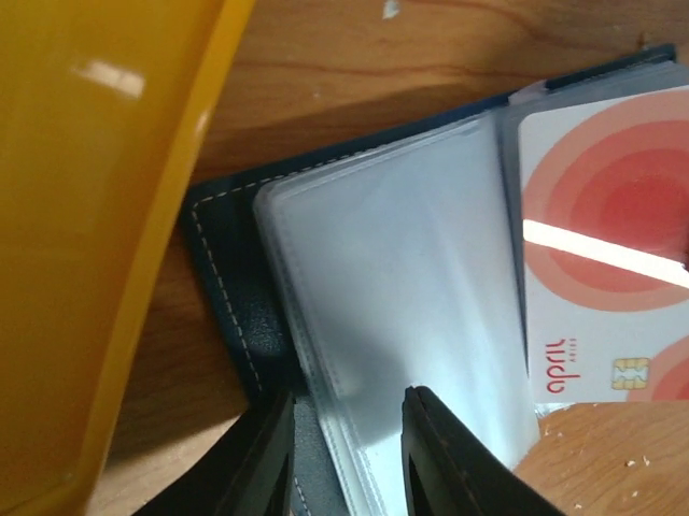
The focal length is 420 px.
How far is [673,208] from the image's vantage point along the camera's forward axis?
0.303 feet

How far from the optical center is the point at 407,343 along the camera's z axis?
0.321 ft

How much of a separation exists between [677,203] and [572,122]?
0.03 m

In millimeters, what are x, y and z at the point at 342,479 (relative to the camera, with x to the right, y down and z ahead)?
(0, 54, 103)

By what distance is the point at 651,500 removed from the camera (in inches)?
7.84

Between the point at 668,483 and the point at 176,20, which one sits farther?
the point at 668,483

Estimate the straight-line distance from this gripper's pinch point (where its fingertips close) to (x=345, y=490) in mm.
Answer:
24

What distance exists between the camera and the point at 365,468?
0.329 feet

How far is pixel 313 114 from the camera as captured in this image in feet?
0.30

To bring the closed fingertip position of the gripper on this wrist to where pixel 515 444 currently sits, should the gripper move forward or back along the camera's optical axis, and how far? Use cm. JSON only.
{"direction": "forward", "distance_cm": 2.3}

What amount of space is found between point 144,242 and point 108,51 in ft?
0.11

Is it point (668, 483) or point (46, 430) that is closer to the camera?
point (46, 430)

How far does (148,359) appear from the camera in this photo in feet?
0.29

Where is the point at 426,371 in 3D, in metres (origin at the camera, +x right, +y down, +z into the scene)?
(0.021, 0.027, 0.101)

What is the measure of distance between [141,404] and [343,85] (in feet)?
0.27

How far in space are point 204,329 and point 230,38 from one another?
0.195 ft

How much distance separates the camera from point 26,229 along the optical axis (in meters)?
0.07

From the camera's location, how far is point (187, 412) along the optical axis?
0.09 meters

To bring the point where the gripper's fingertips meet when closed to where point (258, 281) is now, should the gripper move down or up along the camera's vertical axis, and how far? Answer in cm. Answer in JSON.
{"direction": "up", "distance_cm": 3.0}

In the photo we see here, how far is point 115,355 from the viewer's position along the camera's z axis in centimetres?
8.4

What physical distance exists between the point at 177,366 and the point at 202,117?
0.05m

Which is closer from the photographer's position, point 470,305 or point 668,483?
point 470,305

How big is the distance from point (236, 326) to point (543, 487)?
0.14 metres

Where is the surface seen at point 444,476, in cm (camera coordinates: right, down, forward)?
(1.5, 3.2, 6.2)

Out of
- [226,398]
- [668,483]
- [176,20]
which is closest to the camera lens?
[176,20]

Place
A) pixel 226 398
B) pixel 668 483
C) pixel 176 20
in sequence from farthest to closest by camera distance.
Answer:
1. pixel 668 483
2. pixel 226 398
3. pixel 176 20

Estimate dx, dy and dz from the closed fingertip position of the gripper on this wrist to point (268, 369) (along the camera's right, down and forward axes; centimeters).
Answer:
(-1.7, -1.1, -0.2)
